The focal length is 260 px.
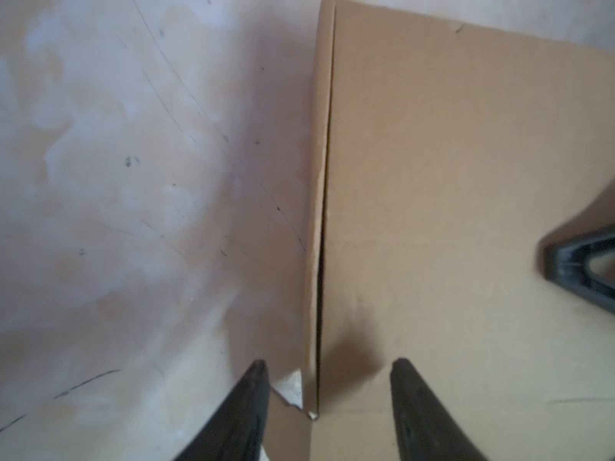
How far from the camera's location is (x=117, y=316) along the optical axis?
0.127 m

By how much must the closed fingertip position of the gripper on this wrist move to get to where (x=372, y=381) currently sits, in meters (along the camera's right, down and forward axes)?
(0.019, 0.009, 0.013)

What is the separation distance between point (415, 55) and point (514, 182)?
67mm

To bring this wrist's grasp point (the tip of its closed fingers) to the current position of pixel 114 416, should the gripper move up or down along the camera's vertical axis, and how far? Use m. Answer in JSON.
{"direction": "down", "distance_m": 0.030}

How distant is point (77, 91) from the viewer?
0.388 feet

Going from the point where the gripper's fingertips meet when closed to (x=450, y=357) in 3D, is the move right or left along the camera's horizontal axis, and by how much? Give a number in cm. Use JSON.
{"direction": "right", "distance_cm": 5.3}

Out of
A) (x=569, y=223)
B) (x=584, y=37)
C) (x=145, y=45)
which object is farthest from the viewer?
(x=584, y=37)

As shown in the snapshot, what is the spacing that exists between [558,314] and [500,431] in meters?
0.055

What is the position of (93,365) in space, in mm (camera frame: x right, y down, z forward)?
(-94, 56, 125)

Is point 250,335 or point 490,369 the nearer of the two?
point 490,369

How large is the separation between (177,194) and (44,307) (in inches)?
2.62

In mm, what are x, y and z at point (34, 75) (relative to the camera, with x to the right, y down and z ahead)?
(-108, -58, 114)

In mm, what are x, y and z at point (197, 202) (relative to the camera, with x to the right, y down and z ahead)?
(-54, -13, 135)

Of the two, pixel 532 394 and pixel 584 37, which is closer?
pixel 532 394

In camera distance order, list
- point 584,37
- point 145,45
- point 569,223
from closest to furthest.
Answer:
point 569,223, point 145,45, point 584,37

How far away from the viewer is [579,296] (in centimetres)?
9.7

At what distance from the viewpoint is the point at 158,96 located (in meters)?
0.127

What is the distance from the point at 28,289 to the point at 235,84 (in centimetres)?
12.1

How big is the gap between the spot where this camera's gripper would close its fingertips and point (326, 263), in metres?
0.039

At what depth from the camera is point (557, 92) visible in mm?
108

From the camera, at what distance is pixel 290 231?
0.151 meters

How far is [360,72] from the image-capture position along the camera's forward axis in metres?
0.105

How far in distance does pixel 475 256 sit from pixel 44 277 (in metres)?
0.181

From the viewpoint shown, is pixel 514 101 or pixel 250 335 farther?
pixel 250 335

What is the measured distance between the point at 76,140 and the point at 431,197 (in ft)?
0.498

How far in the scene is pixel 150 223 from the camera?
0.129m

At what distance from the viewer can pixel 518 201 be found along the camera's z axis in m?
0.104
